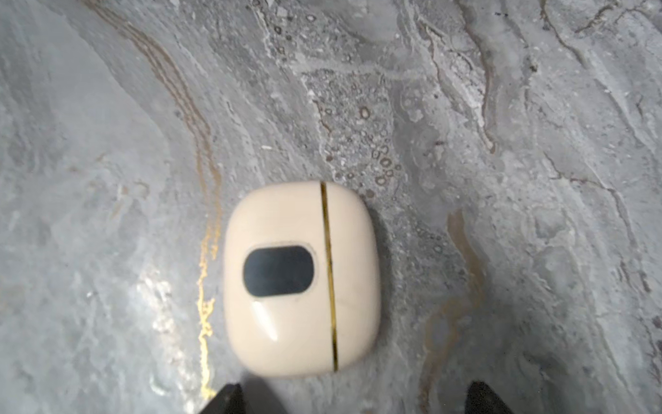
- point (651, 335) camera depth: 10.8cm
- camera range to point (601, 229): 11.9cm
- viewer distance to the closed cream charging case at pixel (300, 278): 8.8cm
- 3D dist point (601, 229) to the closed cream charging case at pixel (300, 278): 11.9cm
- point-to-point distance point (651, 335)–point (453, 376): 7.8cm
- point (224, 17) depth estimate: 13.7cm
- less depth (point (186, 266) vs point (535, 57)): Point (186, 266)
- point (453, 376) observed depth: 10.3cm
